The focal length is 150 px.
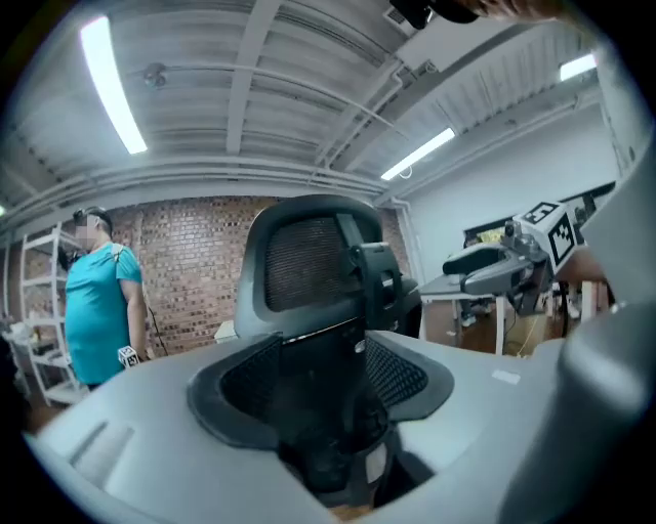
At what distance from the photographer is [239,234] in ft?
5.923

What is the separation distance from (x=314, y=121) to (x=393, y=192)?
2.010 meters

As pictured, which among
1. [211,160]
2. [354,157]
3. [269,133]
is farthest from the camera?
[354,157]

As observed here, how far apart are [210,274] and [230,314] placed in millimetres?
526

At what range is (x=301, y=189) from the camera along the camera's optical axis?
237.6cm

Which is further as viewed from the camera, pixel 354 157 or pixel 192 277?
pixel 354 157

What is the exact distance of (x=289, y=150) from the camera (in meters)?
1.978

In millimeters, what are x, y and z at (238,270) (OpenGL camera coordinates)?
(-1108, -145, -1730)

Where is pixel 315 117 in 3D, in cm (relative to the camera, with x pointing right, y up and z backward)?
(-16.9, 174.3, -149.7)

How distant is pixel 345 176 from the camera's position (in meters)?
2.262

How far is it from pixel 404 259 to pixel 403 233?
632 mm

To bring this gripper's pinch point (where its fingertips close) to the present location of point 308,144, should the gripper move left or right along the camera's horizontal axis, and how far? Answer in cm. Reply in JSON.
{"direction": "left", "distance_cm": 31.3}

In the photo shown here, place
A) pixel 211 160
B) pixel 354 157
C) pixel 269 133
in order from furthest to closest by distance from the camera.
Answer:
pixel 354 157 > pixel 269 133 > pixel 211 160

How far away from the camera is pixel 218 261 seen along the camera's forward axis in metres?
1.630

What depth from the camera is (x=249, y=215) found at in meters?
1.915

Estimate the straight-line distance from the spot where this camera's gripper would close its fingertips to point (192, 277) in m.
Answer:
2.079

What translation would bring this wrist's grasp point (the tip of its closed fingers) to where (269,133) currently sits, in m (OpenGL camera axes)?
(-0.780, 1.673, -1.485)

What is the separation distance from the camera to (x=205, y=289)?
1.501m

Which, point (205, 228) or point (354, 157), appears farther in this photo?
point (354, 157)

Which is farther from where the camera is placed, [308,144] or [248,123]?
[308,144]

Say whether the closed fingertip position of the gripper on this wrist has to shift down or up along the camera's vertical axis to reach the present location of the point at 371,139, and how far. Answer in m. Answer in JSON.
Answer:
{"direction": "up", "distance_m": 1.684}

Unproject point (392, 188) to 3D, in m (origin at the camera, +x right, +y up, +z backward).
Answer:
(1.277, 1.425, -2.854)

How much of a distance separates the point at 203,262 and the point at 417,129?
3.512 metres

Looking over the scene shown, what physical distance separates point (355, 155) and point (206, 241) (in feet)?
7.756

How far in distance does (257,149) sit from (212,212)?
107.5 cm

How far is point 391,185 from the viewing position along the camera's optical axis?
9.430ft

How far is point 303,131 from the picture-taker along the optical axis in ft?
5.546
